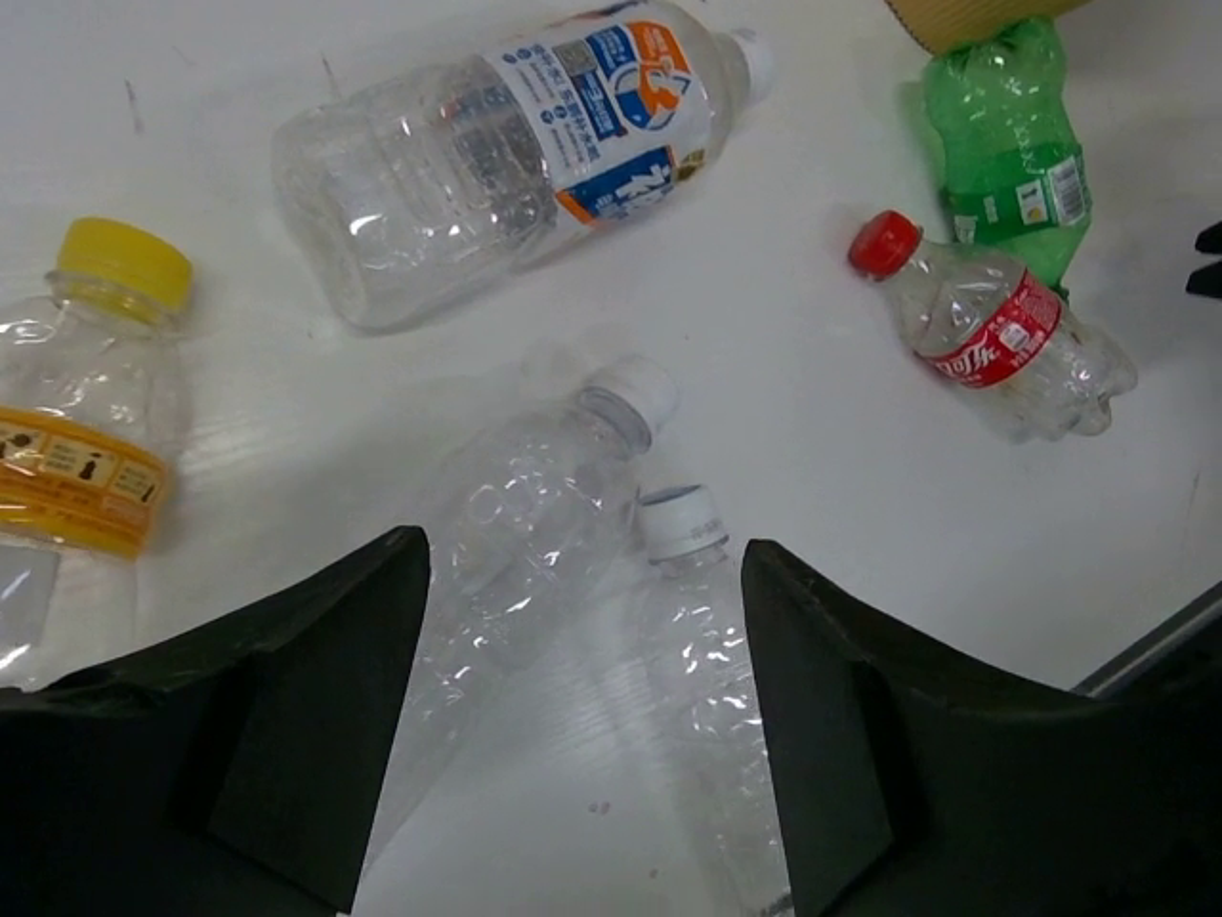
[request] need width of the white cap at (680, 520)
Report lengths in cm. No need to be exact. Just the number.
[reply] 3
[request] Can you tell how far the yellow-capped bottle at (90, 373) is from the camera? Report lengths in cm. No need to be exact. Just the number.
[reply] 23
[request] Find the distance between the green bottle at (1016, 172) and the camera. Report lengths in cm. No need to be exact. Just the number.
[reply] 37
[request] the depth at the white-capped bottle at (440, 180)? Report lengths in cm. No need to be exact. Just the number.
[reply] 22
